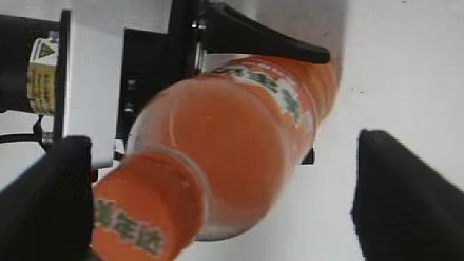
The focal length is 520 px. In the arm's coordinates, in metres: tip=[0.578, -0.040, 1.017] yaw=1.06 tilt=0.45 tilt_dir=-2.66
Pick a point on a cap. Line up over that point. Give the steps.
Cap: at (148, 216)
Going straight down, the gripper lands at: (355, 34)
Offset right in the picture ~ -0.022 m
Offset up in the picture ~ -0.016 m
Picture right, in the arm's axes = (cos(yaw), sin(yaw)) = (cos(1.06), sin(1.06)) = (0.489, 0.872)
Picture up, in the arm's axes = (-sin(yaw), cos(yaw)) = (-0.872, 0.489)
Move = offset right * picture right + offset up * picture up = -0.022 * (0.489, 0.872) + (-0.016) * (-0.872, 0.489) = (0.003, -0.027) m
Target = tip + move = (0.578, -0.040) + (0.003, -0.027) = (0.581, -0.067) m
Distance to move = sqrt(0.003**2 + (-0.027)**2) = 0.027 m
Lined up to begin with (within 0.02 m)? 0.027 >= 0.02, so no
